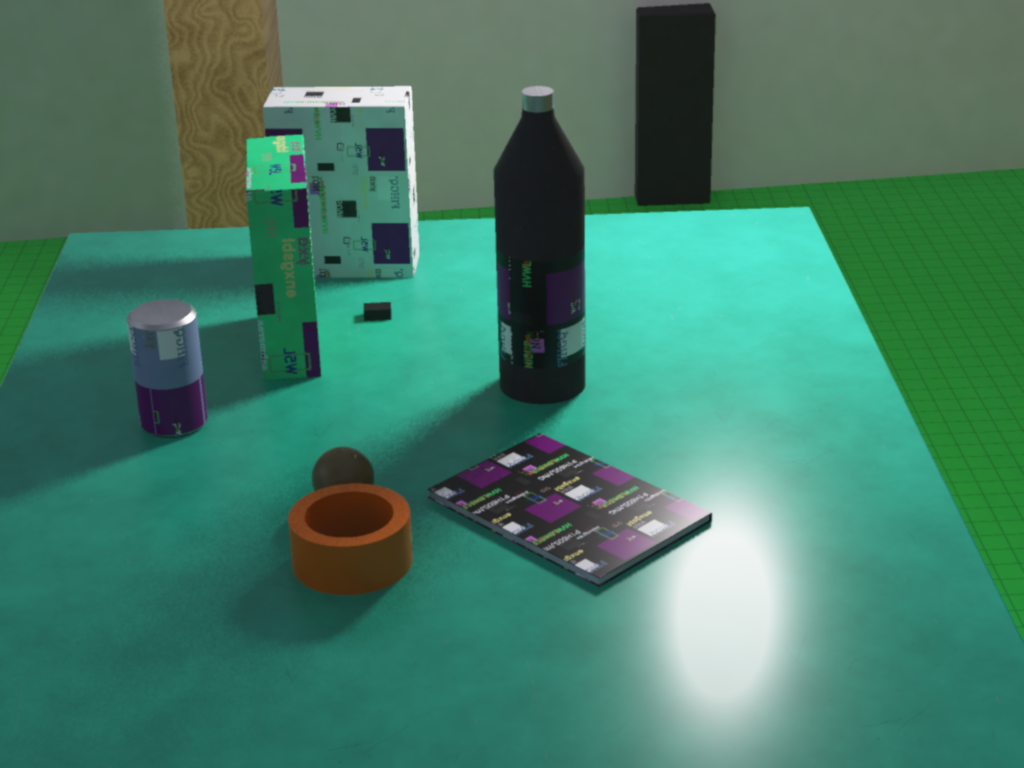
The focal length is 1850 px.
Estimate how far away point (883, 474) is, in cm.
171.2
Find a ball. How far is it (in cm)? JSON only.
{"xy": [342, 468], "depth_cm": 164.4}
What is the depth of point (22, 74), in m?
4.335
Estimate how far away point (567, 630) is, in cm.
150.0
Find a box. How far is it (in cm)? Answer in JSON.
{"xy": [282, 257], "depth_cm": 185.1}
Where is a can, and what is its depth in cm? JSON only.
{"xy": [167, 368], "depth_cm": 176.7}
